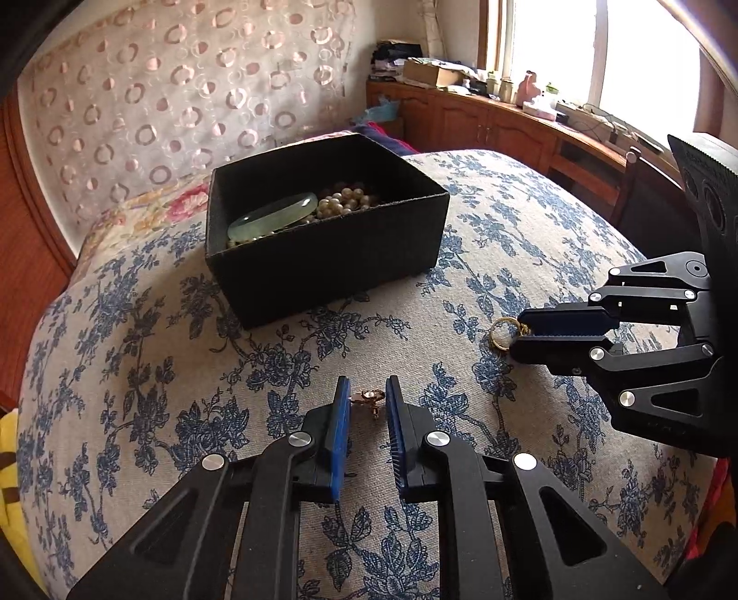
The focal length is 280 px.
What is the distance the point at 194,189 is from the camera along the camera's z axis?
0.918 metres

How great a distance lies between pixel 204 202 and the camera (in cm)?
84.1

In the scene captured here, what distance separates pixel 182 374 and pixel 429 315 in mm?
146

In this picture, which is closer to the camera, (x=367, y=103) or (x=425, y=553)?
(x=425, y=553)

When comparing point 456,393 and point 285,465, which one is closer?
point 285,465

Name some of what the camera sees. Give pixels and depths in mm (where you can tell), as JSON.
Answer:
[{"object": "small gold earring", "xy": [368, 399], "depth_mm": 123}, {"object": "blue-flowered cloth", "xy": [508, 221], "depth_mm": 223}, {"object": "black box", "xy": [323, 267], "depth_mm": 142}, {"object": "pale green bangle", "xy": [272, 214]}]

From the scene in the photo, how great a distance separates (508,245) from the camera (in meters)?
0.202

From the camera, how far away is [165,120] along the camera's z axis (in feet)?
3.643

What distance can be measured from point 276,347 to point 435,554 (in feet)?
0.420

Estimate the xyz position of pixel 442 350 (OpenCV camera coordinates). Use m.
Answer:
(0.039, 0.019, 0.145)

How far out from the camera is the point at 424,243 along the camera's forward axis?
0.160 meters

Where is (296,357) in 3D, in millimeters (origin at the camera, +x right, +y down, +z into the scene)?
(-38, 23, 143)

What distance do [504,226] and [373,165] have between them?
0.123 m

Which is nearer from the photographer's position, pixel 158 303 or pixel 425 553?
pixel 425 553

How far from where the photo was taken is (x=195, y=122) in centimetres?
124.9

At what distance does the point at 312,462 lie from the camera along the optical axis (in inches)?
2.89

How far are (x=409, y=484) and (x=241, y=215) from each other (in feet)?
0.719

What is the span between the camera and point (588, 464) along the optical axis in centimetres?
9.9
